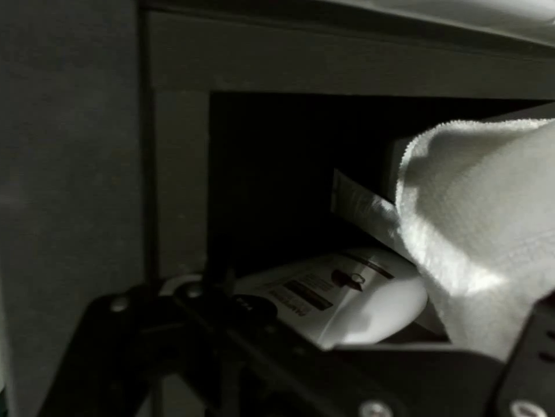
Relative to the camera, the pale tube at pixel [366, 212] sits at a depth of 362 millimeters.
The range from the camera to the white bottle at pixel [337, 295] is 304 millimeters.
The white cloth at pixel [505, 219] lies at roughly 136 millimeters from the camera.
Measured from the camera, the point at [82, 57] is 100 millimeters away.
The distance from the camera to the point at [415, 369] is 90 millimeters.
